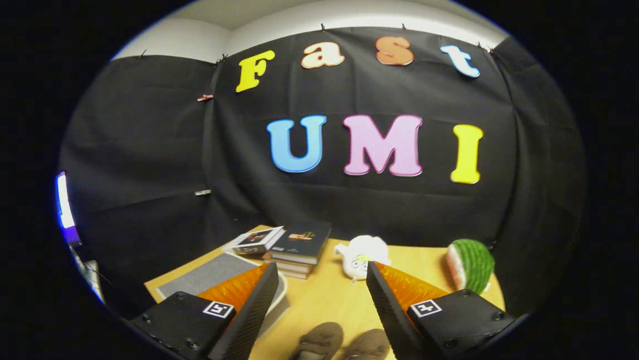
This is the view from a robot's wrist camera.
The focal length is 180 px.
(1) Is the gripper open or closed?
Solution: It is open.
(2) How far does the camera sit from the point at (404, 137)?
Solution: roughly 757 millimetres
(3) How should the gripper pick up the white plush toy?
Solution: Close the fingers gently around its body, since it looks soft and will squash, then lift it straight up.
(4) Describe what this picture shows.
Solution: A fisheye view past two gripper fingers shows a wooden table with a stack of books, a white soft toy, a watermelon-like object and a pair of shoes, in front of a black curtain with colourful letters reading "Fast UMI".
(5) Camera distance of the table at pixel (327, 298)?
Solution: roughly 428 millimetres
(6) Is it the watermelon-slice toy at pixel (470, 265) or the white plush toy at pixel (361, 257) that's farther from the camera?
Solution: the white plush toy
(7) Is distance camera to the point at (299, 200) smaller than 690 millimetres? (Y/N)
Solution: N
